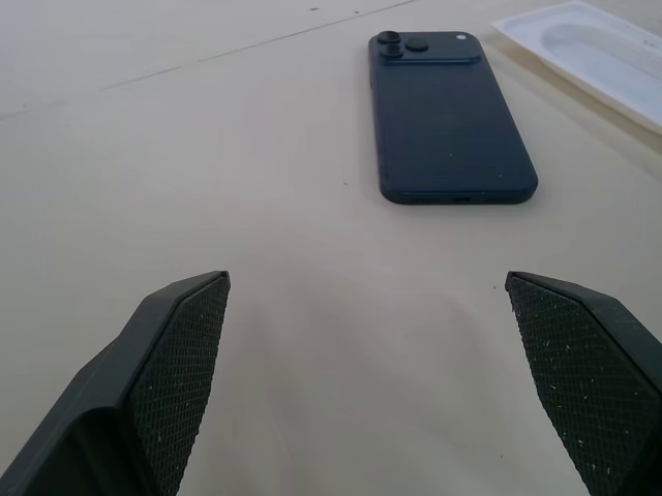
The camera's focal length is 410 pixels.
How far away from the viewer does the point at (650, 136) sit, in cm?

About 22.0 centimetres.

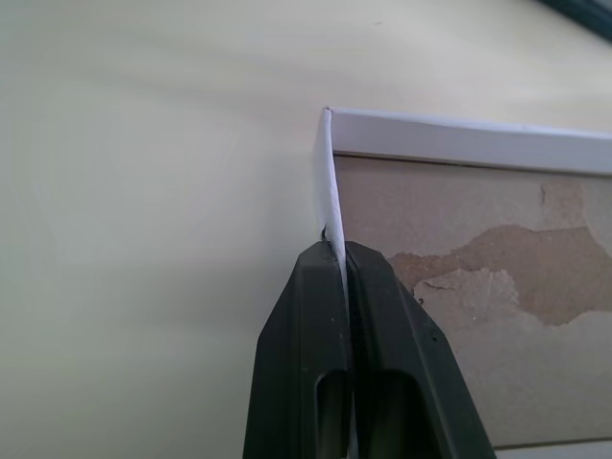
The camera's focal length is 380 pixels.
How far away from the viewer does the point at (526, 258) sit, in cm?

About 12.1 centimetres.

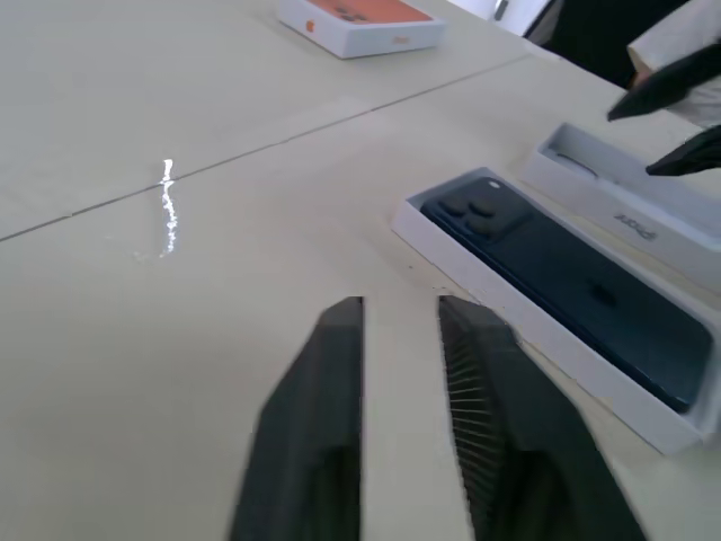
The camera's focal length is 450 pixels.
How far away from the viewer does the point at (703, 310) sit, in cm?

About 28.6 centimetres.

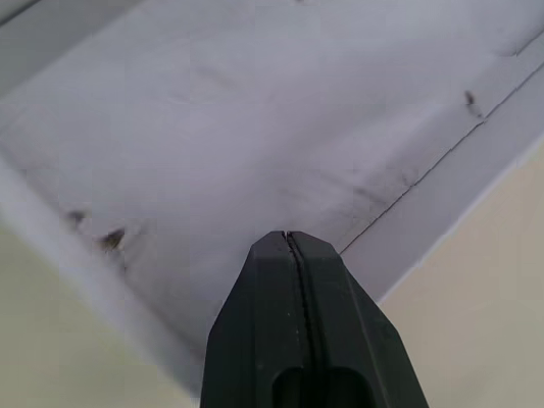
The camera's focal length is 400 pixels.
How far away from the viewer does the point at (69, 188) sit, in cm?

About 8.3 centimetres.

